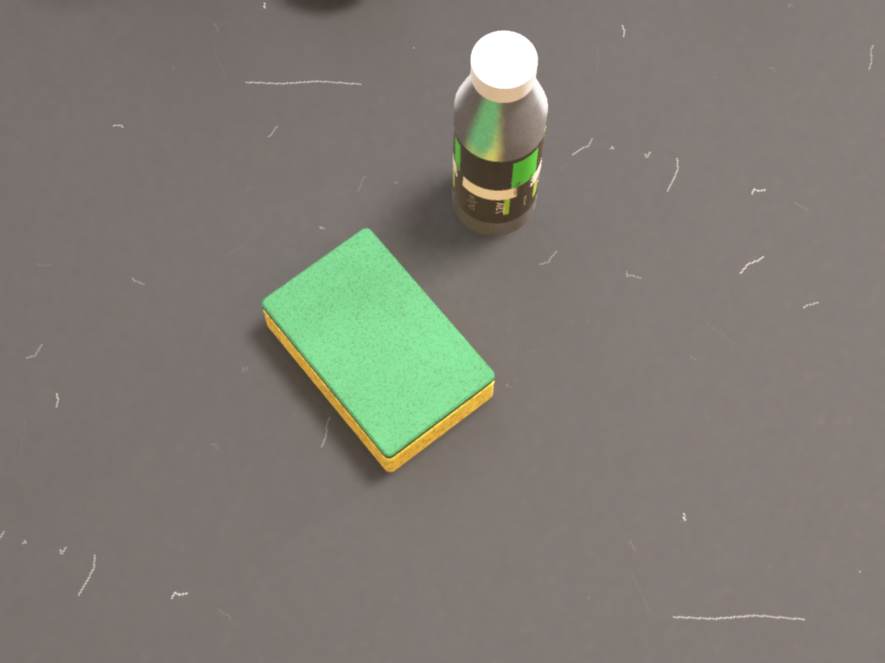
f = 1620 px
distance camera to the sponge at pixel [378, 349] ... 798mm.
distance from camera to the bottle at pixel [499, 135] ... 758mm.
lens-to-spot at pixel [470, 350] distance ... 798mm.
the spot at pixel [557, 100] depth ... 884mm.
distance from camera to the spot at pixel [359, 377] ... 792mm.
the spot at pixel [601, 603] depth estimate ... 780mm.
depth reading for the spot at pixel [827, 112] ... 882mm.
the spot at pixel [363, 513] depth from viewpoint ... 796mm.
